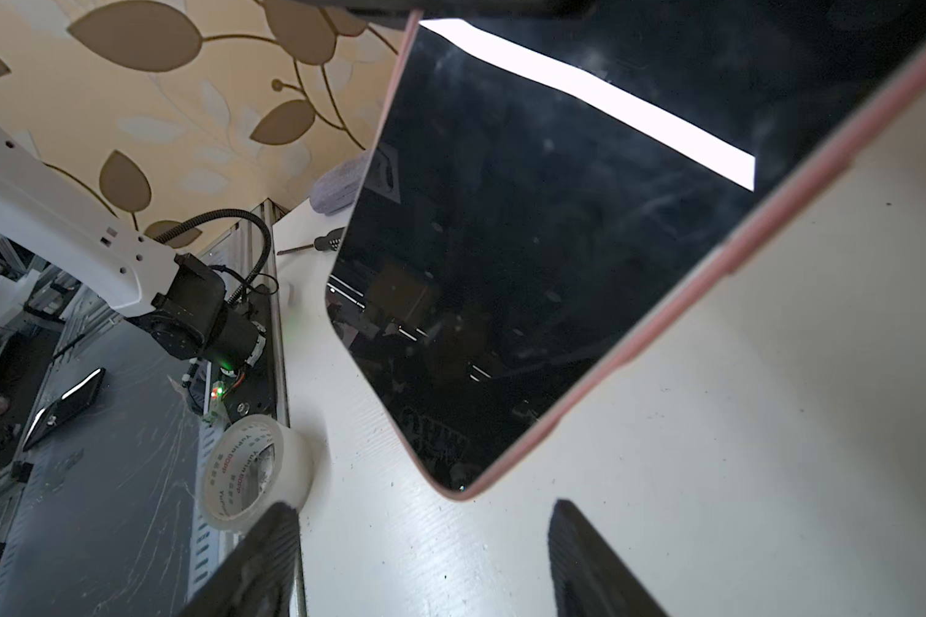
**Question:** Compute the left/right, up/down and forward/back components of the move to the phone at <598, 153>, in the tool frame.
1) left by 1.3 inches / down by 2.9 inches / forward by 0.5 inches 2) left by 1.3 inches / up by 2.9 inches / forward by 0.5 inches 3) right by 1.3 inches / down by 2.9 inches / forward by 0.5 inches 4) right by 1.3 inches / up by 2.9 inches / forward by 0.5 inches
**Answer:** 4

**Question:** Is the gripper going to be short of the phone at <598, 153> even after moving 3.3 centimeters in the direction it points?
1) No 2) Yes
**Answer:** 1

